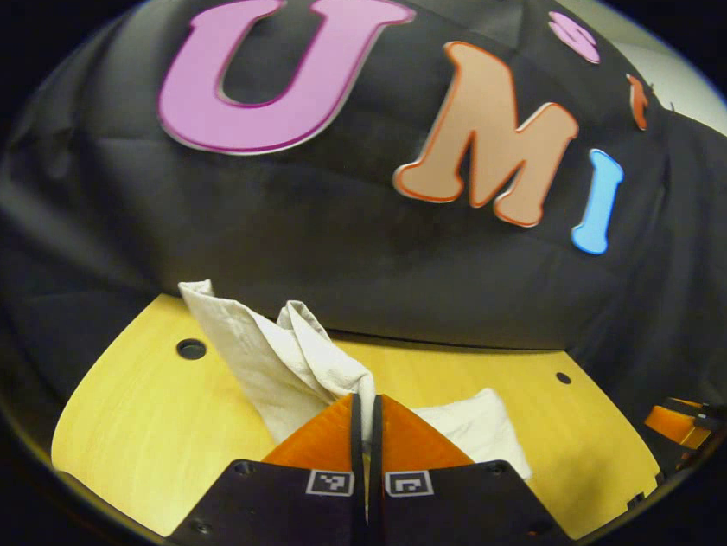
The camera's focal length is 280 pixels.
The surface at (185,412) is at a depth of 26.8 centimetres.
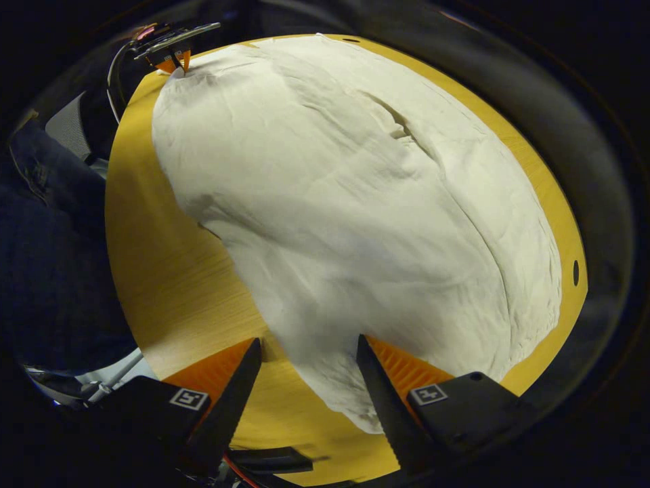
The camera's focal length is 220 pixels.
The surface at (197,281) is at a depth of 13.5 centimetres.
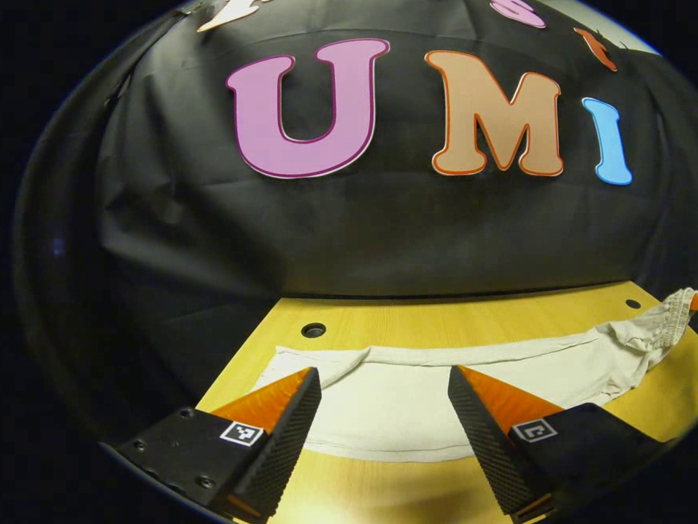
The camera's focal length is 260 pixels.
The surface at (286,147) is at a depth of 42.5 centimetres.
